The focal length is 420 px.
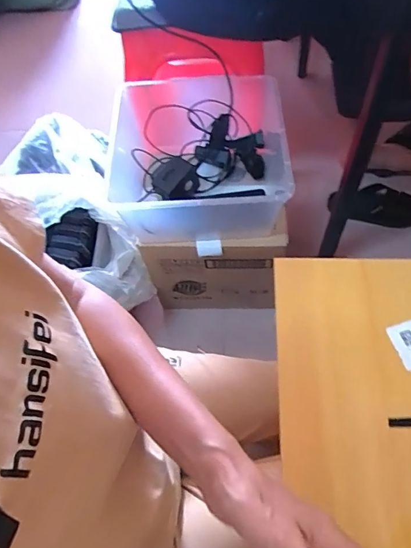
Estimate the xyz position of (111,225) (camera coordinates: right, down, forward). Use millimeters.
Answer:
(-190, -102, 869)

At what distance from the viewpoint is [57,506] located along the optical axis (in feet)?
0.871

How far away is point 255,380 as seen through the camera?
520mm

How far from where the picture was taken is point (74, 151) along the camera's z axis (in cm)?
94.8

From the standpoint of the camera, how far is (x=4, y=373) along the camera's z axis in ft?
0.799

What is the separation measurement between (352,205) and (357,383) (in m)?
0.788

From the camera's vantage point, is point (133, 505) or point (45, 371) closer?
point (45, 371)

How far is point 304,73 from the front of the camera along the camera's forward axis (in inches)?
57.22

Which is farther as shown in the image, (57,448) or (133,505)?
(133,505)

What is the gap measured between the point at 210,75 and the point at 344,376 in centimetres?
66.2

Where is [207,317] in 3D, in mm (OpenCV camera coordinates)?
(6, 108, 1074)

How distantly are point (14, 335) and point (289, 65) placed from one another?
144.5 centimetres

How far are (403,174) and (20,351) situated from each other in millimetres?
1206

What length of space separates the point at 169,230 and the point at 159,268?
5.61 inches

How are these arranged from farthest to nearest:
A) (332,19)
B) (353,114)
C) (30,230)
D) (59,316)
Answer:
1. (353,114)
2. (332,19)
3. (30,230)
4. (59,316)

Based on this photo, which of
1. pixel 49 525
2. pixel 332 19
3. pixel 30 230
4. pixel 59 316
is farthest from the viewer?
pixel 332 19

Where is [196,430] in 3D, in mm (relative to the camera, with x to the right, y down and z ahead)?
(-6, 113, 312)

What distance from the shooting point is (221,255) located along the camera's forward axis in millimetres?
795

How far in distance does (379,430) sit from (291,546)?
189 millimetres

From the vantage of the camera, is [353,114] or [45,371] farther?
[353,114]

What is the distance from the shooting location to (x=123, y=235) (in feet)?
2.881

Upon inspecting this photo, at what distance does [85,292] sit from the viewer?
386 mm

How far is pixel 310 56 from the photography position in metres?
1.355
